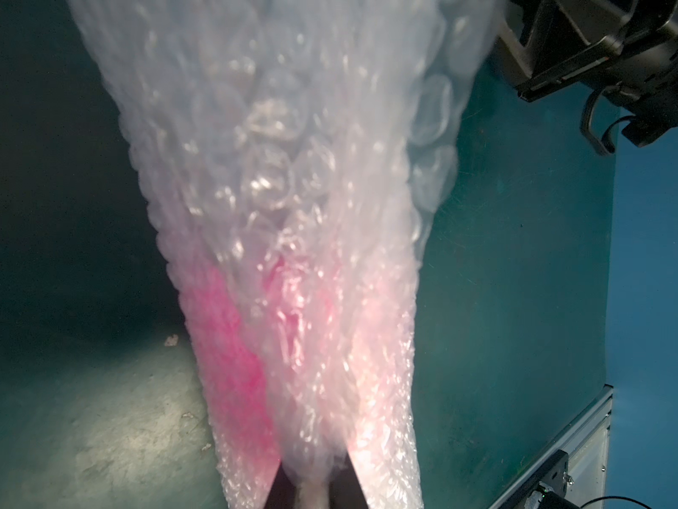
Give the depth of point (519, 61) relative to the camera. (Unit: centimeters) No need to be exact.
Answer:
23 centimeters.
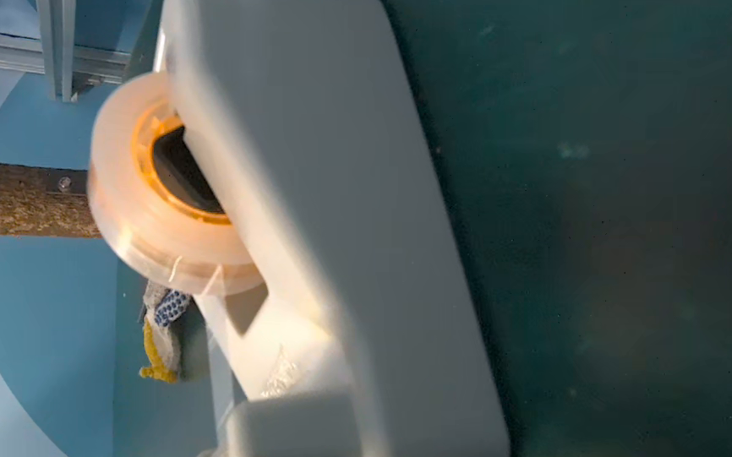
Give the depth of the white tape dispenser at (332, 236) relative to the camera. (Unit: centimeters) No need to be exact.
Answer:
10 centimeters.
